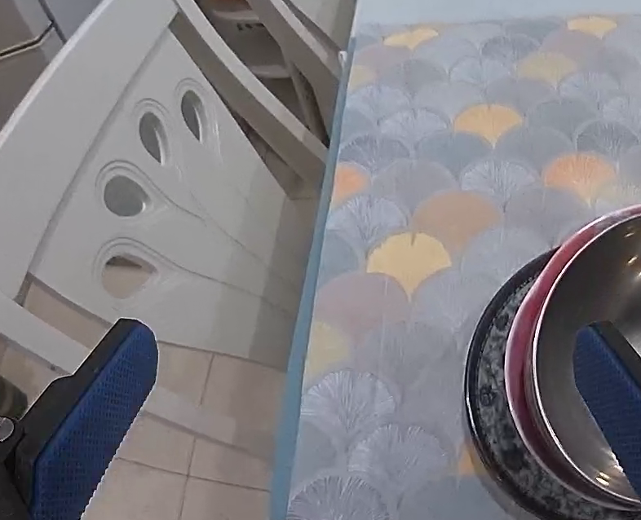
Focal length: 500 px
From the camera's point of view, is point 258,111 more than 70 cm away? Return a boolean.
False
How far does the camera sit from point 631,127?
34.1 cm
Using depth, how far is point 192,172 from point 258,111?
13.3 cm
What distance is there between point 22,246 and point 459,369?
28.2 cm
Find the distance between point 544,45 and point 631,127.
13.1 cm
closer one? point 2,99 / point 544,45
Point 544,45
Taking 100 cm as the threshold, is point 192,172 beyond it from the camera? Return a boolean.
False
